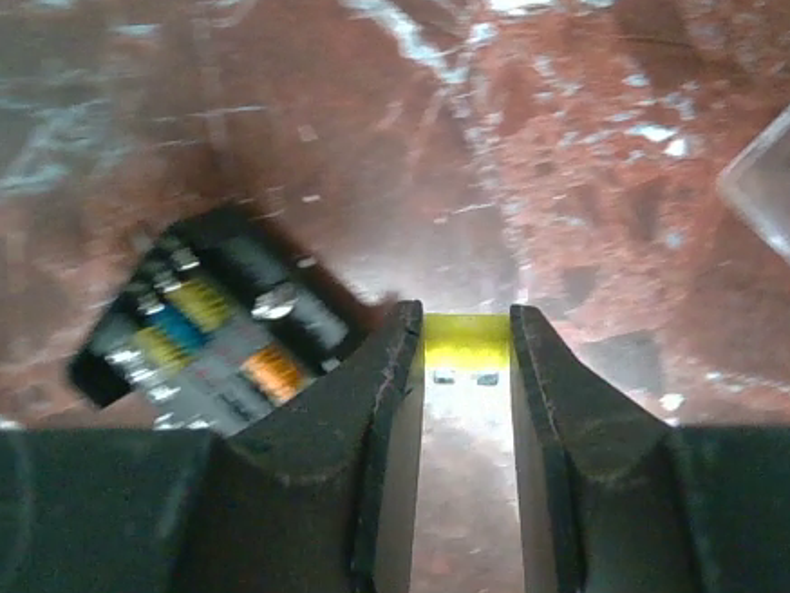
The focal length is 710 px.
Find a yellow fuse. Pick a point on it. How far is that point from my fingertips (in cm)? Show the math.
Where the fingertips would meet: pixel (447, 318), depth ≈ 14.9 cm
Yellow fuse: pixel (467, 344), depth ≈ 14.8 cm
Forward = object depth - fingertip depth = 14.8 - 14.9 = -0.1 cm
Right of the fingertips ≈ 0.4 cm
Down from the fingertips ≈ 0.5 cm
Total distance = √(forward² + right² + down²) = √((-0.1)² + 0.4² + 0.5²) = 0.6 cm
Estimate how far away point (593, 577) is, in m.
0.061
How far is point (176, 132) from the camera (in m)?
0.261
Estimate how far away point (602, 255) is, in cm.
23.9
